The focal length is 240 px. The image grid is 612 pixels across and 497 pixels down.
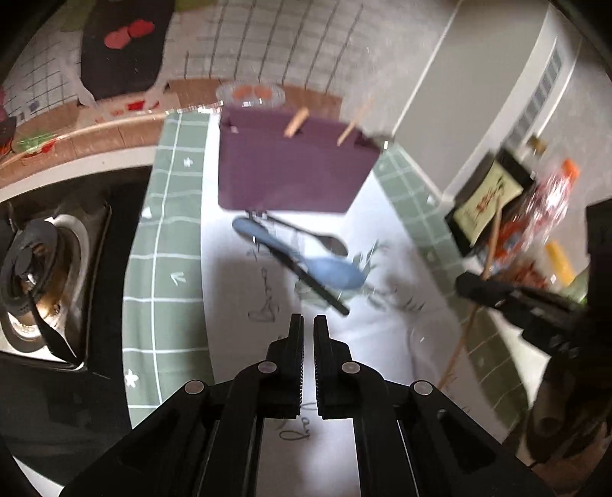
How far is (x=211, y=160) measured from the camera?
12.28 inches

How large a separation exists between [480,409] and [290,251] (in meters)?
0.333

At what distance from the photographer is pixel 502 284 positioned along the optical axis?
0.408 feet

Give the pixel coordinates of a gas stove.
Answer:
(42, 275)

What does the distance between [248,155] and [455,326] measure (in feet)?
1.089

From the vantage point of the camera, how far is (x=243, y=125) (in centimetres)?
25.1

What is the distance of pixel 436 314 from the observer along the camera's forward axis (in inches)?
10.65

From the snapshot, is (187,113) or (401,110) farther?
(401,110)

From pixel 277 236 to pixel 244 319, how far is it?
0.107 m

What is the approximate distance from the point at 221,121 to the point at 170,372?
0.238 meters

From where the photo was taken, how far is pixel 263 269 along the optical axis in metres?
0.241

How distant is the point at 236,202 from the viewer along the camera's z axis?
0.863 feet

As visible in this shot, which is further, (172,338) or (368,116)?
(368,116)

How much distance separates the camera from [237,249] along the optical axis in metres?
0.246

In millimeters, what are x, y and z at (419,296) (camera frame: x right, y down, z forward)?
(147, 50, 282)

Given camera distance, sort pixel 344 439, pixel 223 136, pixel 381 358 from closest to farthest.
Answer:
1. pixel 344 439
2. pixel 223 136
3. pixel 381 358

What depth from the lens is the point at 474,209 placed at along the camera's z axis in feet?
1.051

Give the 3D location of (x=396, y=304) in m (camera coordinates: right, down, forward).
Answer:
(0.107, 0.056, 0.263)
